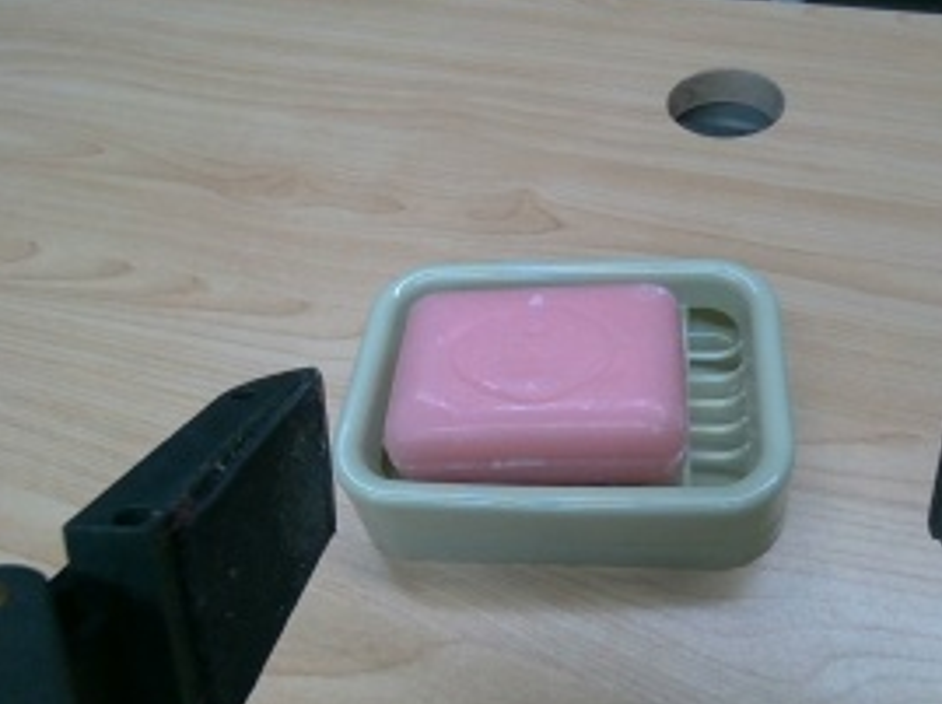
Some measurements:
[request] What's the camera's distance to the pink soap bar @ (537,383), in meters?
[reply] Its depth is about 0.196 m.
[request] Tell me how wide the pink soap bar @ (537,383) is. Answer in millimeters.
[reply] I'd put it at 76 mm.
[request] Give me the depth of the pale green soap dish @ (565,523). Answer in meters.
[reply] Depth: 0.194 m.
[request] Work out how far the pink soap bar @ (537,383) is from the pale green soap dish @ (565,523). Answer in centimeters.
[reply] It's about 3.6 cm.
